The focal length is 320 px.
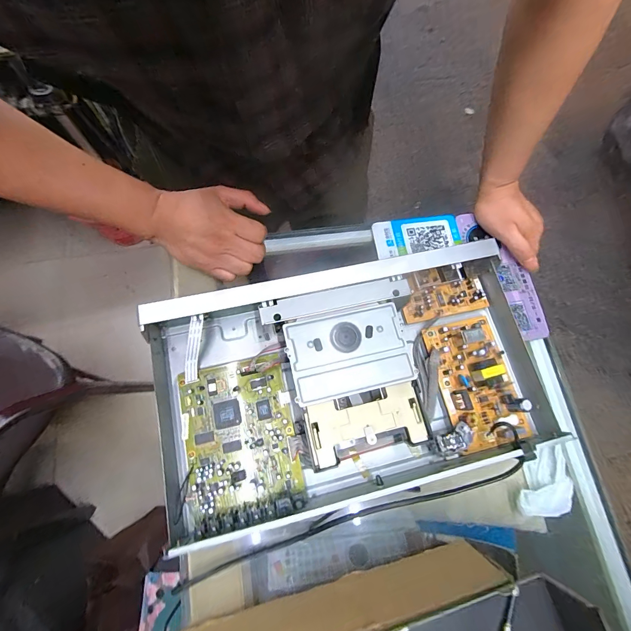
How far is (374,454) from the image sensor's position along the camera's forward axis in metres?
0.373

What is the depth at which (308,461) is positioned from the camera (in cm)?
35.6

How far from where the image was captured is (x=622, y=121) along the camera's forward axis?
1.677 meters

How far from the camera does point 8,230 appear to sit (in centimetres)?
142.1

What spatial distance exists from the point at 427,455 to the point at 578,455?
0.202 meters

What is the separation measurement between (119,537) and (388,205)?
1949 mm

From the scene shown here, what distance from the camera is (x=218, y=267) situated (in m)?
0.397

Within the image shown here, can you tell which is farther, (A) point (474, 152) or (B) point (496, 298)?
(A) point (474, 152)

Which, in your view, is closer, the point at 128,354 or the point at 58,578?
the point at 58,578

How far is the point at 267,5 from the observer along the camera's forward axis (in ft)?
0.698

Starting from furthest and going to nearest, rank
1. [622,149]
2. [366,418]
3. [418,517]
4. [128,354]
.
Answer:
[622,149] > [128,354] > [418,517] > [366,418]

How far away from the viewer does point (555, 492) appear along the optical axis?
0.400m

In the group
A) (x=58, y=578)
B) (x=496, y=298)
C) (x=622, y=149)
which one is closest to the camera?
(x=496, y=298)

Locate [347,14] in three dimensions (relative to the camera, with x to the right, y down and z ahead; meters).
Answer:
(0.024, -0.223, 0.235)

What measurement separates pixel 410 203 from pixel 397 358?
5.483 feet

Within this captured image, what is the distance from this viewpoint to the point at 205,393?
36.9 cm

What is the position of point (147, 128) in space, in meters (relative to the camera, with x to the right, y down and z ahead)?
(-0.259, -0.288, 0.489)

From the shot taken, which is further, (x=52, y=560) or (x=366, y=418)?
(x=52, y=560)

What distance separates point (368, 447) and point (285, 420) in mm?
103

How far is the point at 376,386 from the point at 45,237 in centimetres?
180.0

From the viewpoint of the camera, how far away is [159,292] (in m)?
1.514

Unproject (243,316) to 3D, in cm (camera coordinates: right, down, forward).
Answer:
(-9.1, 0.1, 40.1)

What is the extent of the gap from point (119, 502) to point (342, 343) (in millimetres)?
1407
